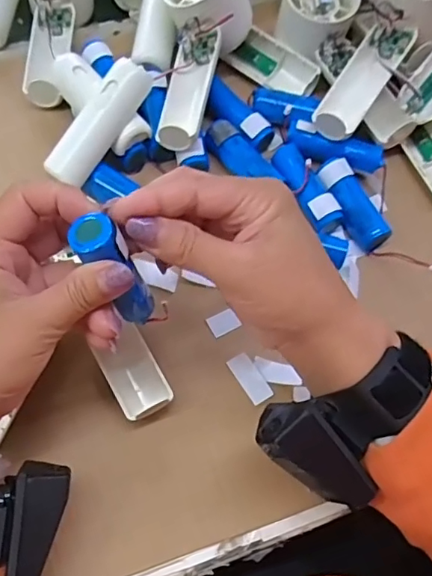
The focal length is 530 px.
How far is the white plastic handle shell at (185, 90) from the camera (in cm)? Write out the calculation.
Endpoints: (205, 32), (173, 152)
Real span ≈ 9.0 cm
Apparent span = √((205 - 173)² + (152 - 32)²) = 124 px
Distance from the camera = focal length · real span / apparent span = 530 · 9.0 / 124 = 38.5 cm
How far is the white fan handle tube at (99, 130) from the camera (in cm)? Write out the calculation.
Endpoints: (141, 66), (59, 181)
Real span ≈ 10.2 cm
Apparent span = √((141 - 59)² + (181 - 66)²) = 141 px
Distance from the camera = focal length · real span / apparent span = 530 · 10.2 / 141 = 38.3 cm
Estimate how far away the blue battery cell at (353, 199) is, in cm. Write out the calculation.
Endpoints: (324, 163), (379, 246)
Real span ≈ 7.4 cm
Apparent span = √((379 - 324)² + (246 - 163)²) = 100 px
Distance from the camera = focal length · real span / apparent span = 530 · 7.4 / 100 = 39.2 cm
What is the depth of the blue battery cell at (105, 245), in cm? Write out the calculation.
Endpoints: (77, 218), (151, 317)
Real span ≈ 6.3 cm
Apparent span = √((151 - 77)² + (317 - 218)²) = 124 px
Distance from the camera = focal length · real span / apparent span = 530 · 6.3 / 124 = 26.9 cm
